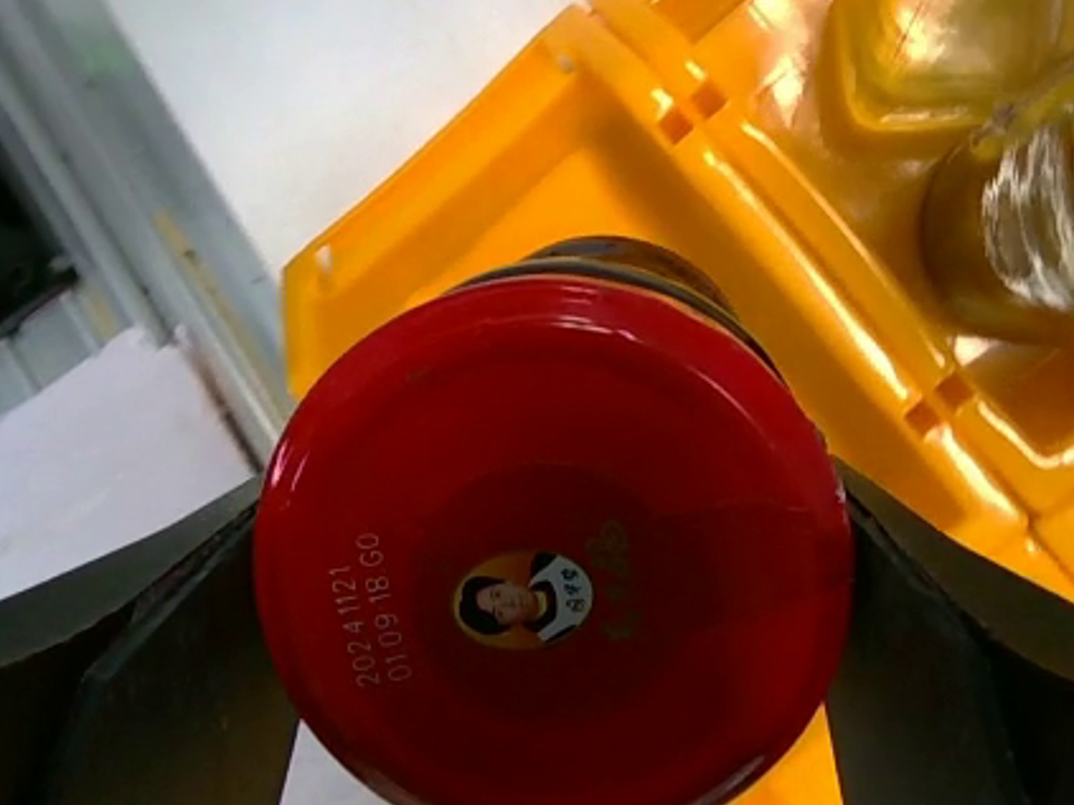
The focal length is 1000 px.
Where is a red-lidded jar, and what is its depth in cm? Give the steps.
Location: (557, 552)
Edges: (293, 694), (816, 433)
Span in pixels = √((816 - 293)² + (694 - 433)²) = 585 px
Real span ≈ 6.3 cm
Distance = focal length × real span / span in pixels = 1000 × 6.3 / 585 = 10.8 cm
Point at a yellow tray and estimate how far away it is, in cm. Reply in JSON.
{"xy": [648, 118], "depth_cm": 23.6}
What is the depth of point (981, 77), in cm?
24.0
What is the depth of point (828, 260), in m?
0.229
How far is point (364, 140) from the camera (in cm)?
32.3
